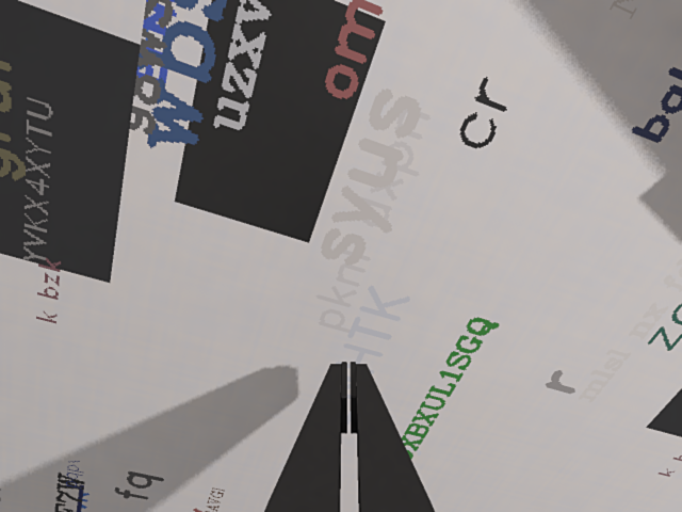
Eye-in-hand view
[request] Measure the spot at pixel (234, 366) to the spot at pixel (432, 79), straight line. Use cm. No need to be exact.
[reply] 12 cm
[request] Estimate depth: the spot at pixel (541, 31). Use cm. No need to be exact.
[reply] 11 cm
[request] For the log: distance between the spot at pixel (311, 176) and the spot at pixel (541, 31)? Use cm. No need to be exact.
[reply] 8 cm
[request] depth check: the spot at pixel (432, 79) vs the spot at pixel (234, 366), which is farther
[reply] the spot at pixel (234, 366)
[request] Estimate how far from the lens the spot at pixel (125, 60) is. Use cm. No need to be exact.
[reply] 12 cm
